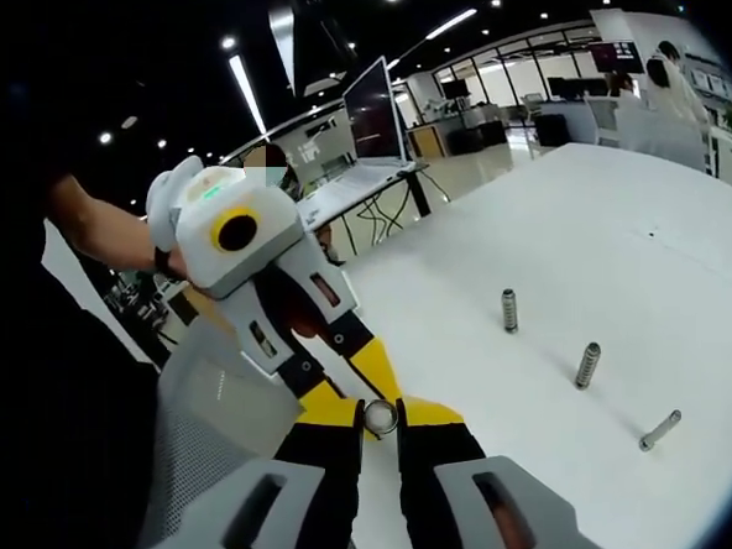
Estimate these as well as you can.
Looking at this photo, what's the depth of the spot at pixel (282, 408) in metres? The spot at pixel (282, 408) sits about 0.317 meters away.
Looking at this photo, what's the depth of the spot at pixel (362, 374) in metres? The spot at pixel (362, 374) sits about 0.136 meters away.
Looking at this photo, what's the depth of the spot at pixel (181, 348) in metres? The spot at pixel (181, 348) sits about 0.249 meters away.
Looking at this photo, what's the depth of the spot at pixel (294, 461) in metres? The spot at pixel (294, 461) sits about 0.059 meters away.
Looking at this photo, what's the depth of the spot at pixel (276, 230) in metres? The spot at pixel (276, 230) sits about 0.144 meters away.
Looking at this photo, what's the depth of the spot at pixel (353, 374) in metres? The spot at pixel (353, 374) sits about 0.319 meters away.
